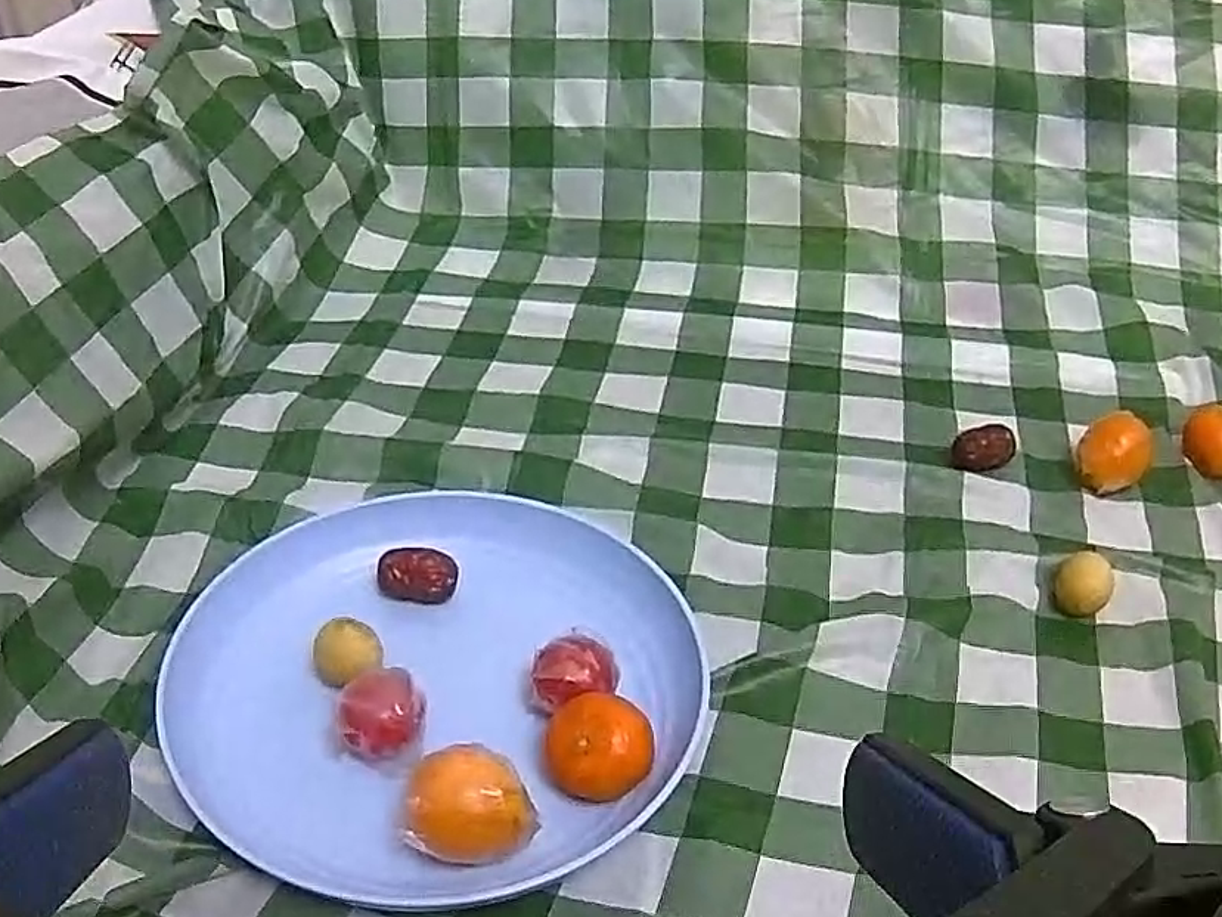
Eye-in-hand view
Of the dark date and the light blue plate, nearest the camera position is the light blue plate.
The light blue plate is approximately 0.194 metres in width.
Weighing the wrapped orange against the yellow-green fruit for camera distance, the nearer is the wrapped orange.
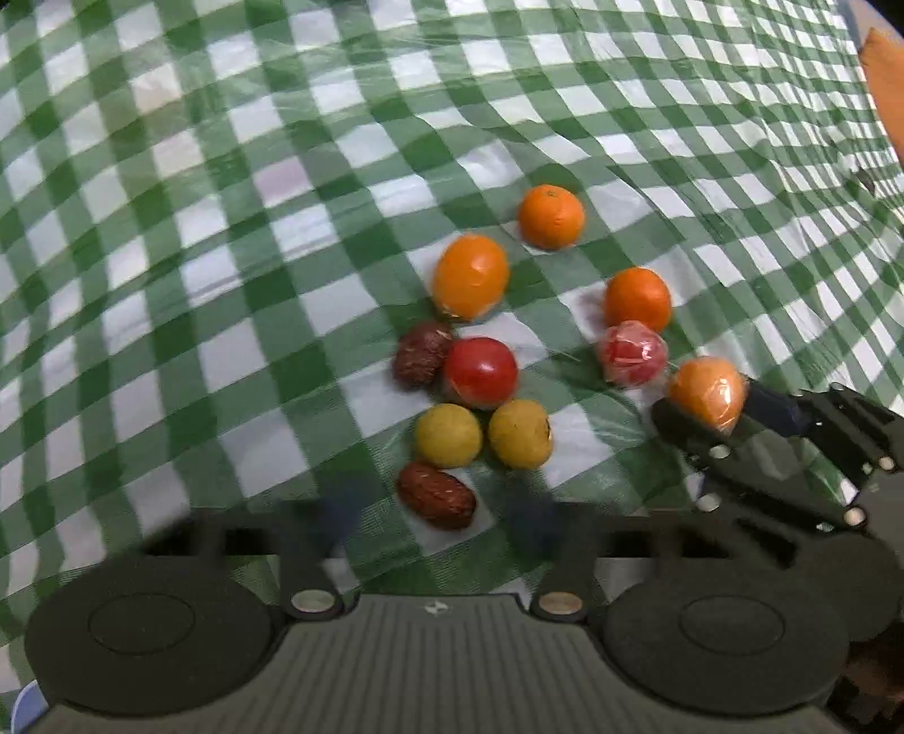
Of the wrapped red fruit at column 632, row 352 and the green checked cloth, nearest the camera position is the wrapped red fruit.
The wrapped orange fruit at column 470, row 277 is approximately 0.034 metres in width.
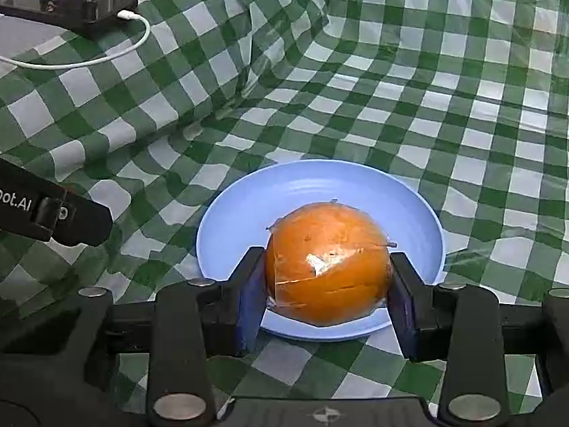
Of the wrapped orange fruit and the phone, nearest the camera position is the wrapped orange fruit.
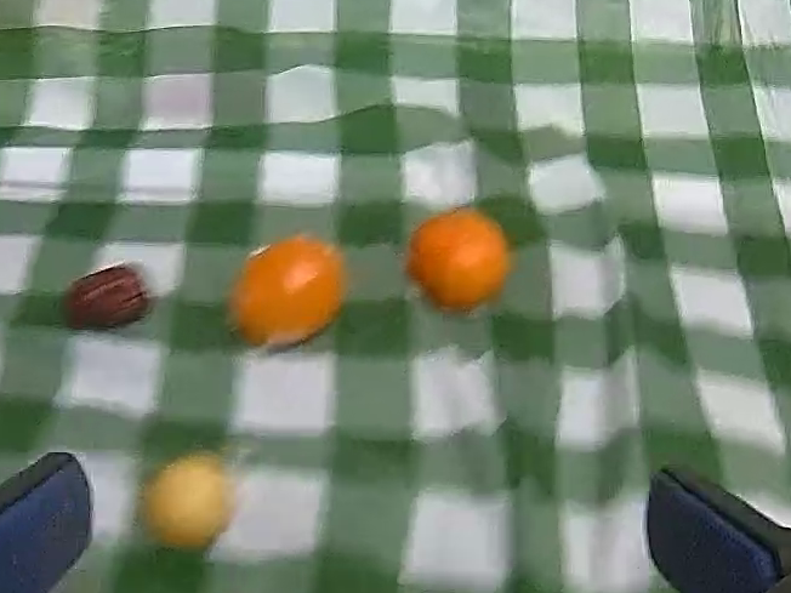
Of the pale yellow fruit at column 187, row 500 and the dark red-brown fruit at column 108, row 296, nearest the camera position is the pale yellow fruit.
